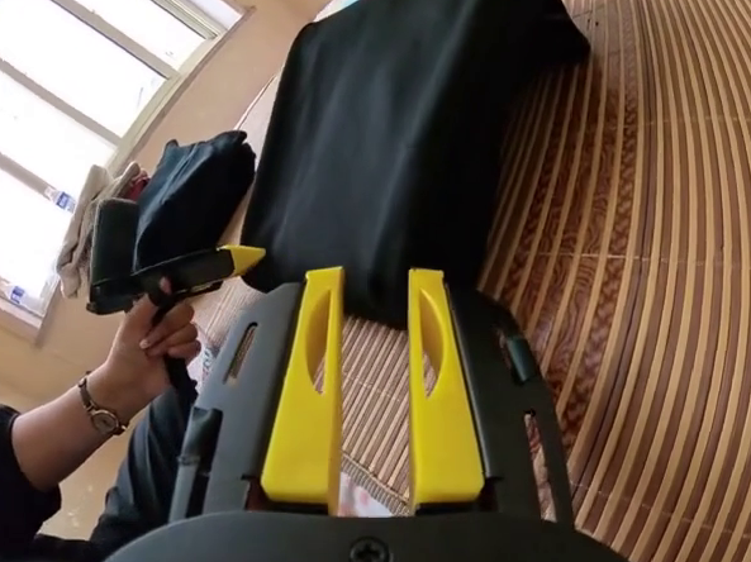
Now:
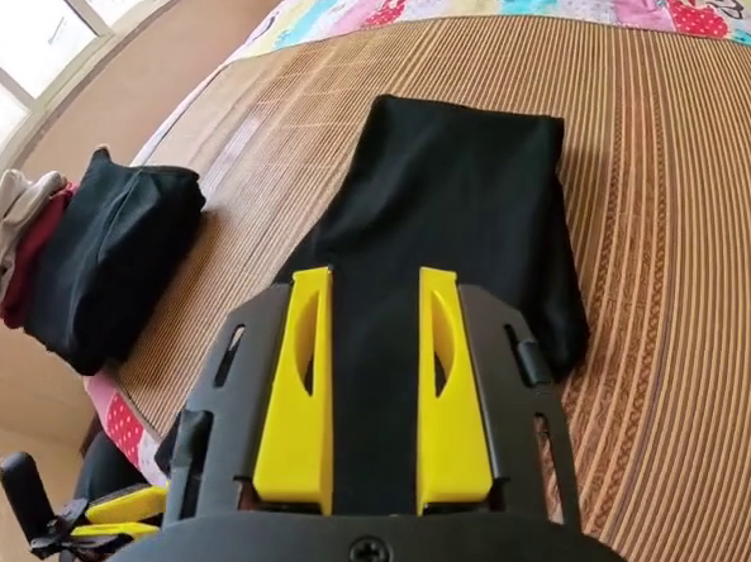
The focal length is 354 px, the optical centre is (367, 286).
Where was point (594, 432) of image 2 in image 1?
[553, 227]
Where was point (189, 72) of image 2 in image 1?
[254, 94]
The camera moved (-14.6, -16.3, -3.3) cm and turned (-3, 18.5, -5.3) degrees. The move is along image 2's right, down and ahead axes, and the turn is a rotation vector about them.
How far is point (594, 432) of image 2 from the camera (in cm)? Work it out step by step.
Same point in image 1: (553, 227)
Lens distortion: too large to triangulate
Depth by eye ≈ 25.3 cm
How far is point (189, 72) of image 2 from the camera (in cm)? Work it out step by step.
Same point in image 1: (254, 94)
Lens distortion: too large to triangulate
Depth by eye ≈ 144.1 cm
